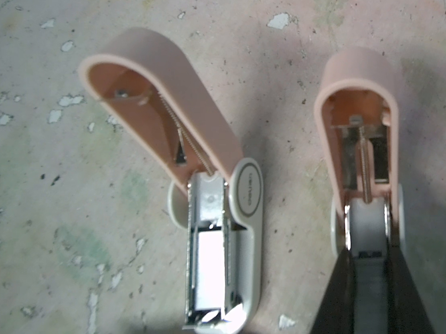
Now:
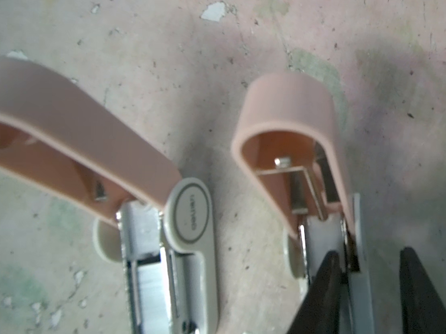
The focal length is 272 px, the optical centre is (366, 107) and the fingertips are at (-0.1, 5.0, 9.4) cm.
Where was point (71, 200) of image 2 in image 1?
[159, 160]
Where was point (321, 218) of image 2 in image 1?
[366, 201]
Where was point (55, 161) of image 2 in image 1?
[152, 123]
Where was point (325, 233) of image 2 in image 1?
[369, 214]
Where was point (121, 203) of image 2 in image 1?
[192, 172]
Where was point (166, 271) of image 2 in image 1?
[223, 239]
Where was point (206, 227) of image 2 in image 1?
[258, 207]
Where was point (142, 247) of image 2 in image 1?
[204, 216]
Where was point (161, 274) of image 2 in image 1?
[217, 242]
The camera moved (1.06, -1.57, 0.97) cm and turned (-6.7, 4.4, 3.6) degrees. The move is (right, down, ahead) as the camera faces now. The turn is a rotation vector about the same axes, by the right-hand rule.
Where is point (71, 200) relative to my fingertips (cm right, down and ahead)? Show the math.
Same point in image 1: (159, 160)
Lens distortion: small
Corrected for the turn = (159, 160) rotated by (6.7, -4.4, -3.6) degrees = (131, 144)
Disparity in x = 131 - 71 = 60 px
Pixels from centre = 131 - 366 = -235 px
Depth = (focal length * move right - pixels from centre * move ahead) / disparity = (272 * 1.06 - (-235) * 0.97) / 60 = (288.32 - (-227.95)) / 60 = 516.27 / 60 = 8.6 cm
Right of the camera ≈ -9.4 cm
Down from the camera ≈ 2.7 cm
Offset = (right, down, depth) - fingertips = (-9.4, 2.7, 8.6) - (-0.1, 5.0, 9.4) = (-9.3, -2.3, -0.8) cm
Would closing now pinch that exact spot? no
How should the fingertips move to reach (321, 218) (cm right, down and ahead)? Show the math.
Same point in image 1: (366, 201)
Lens distortion: small
Corrected for the turn = (366, 201) rotated by (6.7, -4.4, -3.6) degrees = (350, 167)
Disparity in y = 167 - 218 = -51 px
Pixels from centre = 167 - 107 = 60 px
Depth = (focal length * move down - pixels from centre * move ahead) / disparity = (272 * (-1.57) - 60 * 0.97) / (-51) = (-427.04 - 58.2) / (-51) = -485.24 / (-51) = 9.5 cm
Right of the camera ≈ -1.6 cm
Down from the camera ≈ 3.6 cm
Offset = (right, down, depth) - fingertips = (-1.6, 3.6, 9.5) - (-0.1, 5.0, 9.4) = (-1.5, -1.4, 0.1) cm
Would closing now pinch that exact spot? maybe
